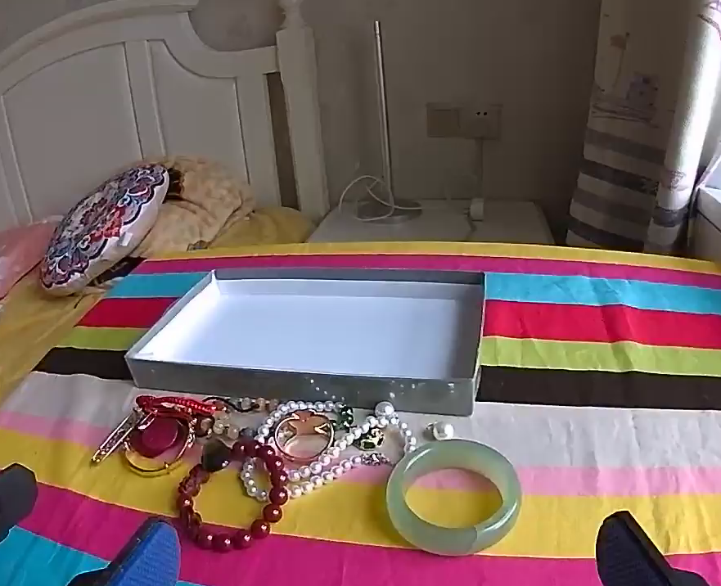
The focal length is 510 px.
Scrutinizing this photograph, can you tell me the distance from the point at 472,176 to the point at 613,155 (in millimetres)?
428

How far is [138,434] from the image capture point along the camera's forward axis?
1.117ft

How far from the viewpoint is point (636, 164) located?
79.1 cm

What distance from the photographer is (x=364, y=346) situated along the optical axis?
0.425 metres

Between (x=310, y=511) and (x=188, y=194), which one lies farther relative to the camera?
(x=188, y=194)

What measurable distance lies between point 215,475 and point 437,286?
0.272 m

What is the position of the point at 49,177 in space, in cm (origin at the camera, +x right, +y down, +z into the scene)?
(-100.3, -41.8, 139.2)

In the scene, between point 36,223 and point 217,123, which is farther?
point 36,223

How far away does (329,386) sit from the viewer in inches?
14.06

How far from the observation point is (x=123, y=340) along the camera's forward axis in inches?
19.43

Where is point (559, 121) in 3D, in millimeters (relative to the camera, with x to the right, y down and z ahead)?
(462, -427, 1099)

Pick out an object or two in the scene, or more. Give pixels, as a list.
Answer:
- pale green jade bangle [453,496]

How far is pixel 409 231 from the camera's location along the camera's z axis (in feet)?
3.507

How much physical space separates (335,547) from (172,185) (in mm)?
1103

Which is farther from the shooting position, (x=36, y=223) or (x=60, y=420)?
(x=36, y=223)

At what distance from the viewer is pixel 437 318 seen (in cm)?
45.4

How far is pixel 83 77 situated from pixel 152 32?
0.879 feet

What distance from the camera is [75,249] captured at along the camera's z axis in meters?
0.955
